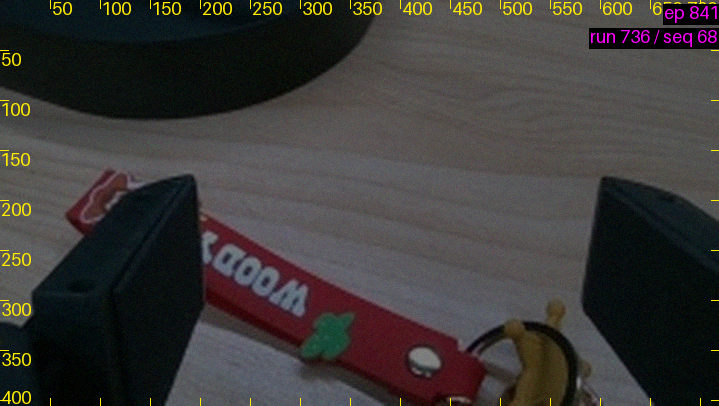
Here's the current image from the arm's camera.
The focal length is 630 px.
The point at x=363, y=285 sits 16.0cm from the camera.
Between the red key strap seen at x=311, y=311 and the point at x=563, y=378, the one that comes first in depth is the point at x=563, y=378.
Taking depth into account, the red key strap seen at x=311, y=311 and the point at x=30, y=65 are 12.0cm apart.
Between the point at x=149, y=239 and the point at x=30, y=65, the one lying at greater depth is the point at x=30, y=65.
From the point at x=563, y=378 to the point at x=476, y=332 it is 3.1cm.
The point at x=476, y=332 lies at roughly 15.3cm from the camera.
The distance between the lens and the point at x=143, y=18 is 22.9cm.
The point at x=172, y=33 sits 22.5cm from the camera.
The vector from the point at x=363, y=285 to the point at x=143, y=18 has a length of 13.8cm.
